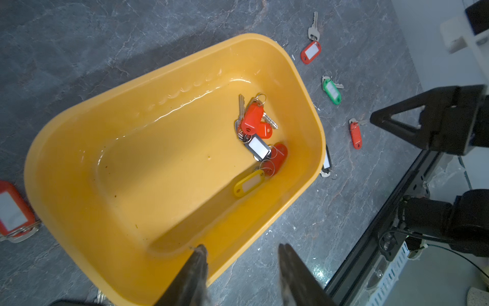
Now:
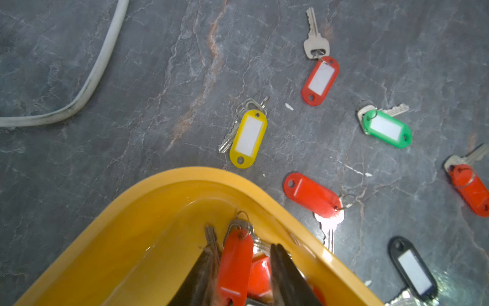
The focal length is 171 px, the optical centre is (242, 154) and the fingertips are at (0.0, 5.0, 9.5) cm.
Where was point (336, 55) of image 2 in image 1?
[321, 44]
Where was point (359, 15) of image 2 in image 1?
[336, 30]
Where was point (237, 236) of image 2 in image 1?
[256, 104]
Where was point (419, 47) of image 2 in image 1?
[356, 62]
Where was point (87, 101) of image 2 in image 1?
out of view
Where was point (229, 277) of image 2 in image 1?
[249, 120]
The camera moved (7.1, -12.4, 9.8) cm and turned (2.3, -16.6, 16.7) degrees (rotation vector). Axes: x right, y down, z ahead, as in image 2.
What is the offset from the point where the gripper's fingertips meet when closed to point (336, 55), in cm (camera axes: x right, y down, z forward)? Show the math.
Same point in image 1: (321, 44)
Lens distortion: small, but non-square pixels can throw off triangulation
Estimated depth ≈ 16.7 cm
Right of the camera ≈ 9.2 cm
Down from the camera ≈ -9.1 cm
From the fingertips = (right, down, depth) - fingertips = (9.2, -9.1, 16.7) - (0.0, 5.0, 9.5) = (9.2, -14.1, 7.2) cm
Between the fingers? no
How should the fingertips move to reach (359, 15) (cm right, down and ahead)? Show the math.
Same point in image 1: (336, 30)
Lens distortion: small, but non-square pixels can throw off triangulation
Estimated depth ≈ 17.6 cm
Right of the camera ≈ 12.1 cm
Down from the camera ≈ -13.4 cm
From the fingertips = (right, down, depth) - fingertips = (12.1, -13.4, 17.6) - (0.0, 5.0, 9.5) = (12.1, -18.4, 8.1) cm
Between the fingers? no
